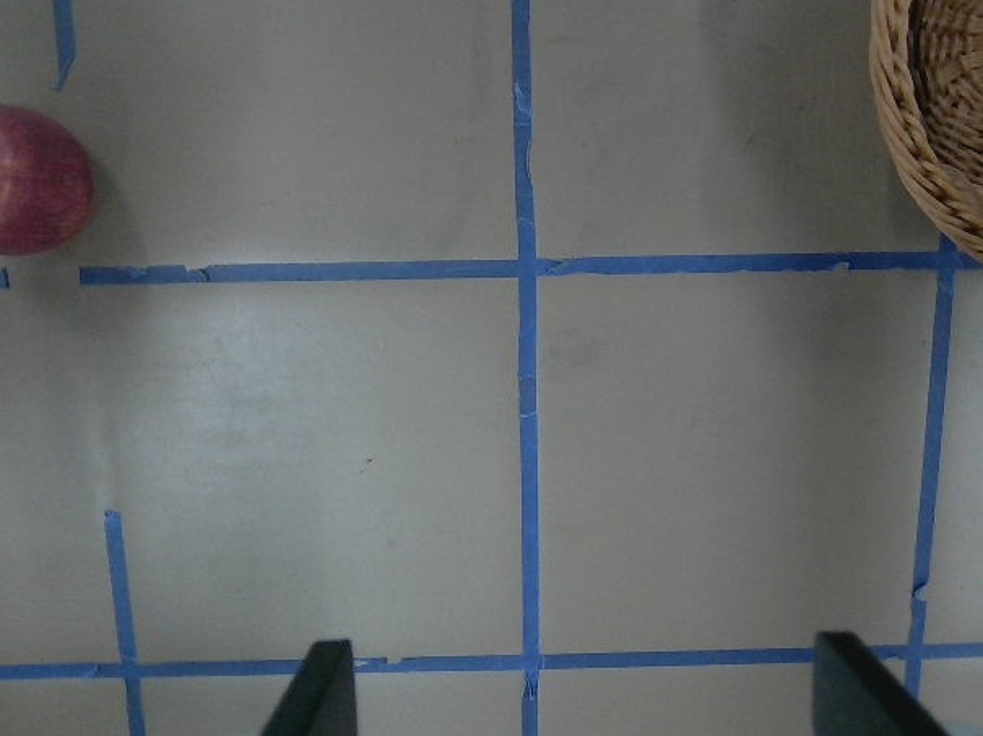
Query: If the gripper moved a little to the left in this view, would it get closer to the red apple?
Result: Yes
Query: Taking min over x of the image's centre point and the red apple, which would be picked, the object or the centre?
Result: The object
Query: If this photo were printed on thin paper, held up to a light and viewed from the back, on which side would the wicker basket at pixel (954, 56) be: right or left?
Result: Left
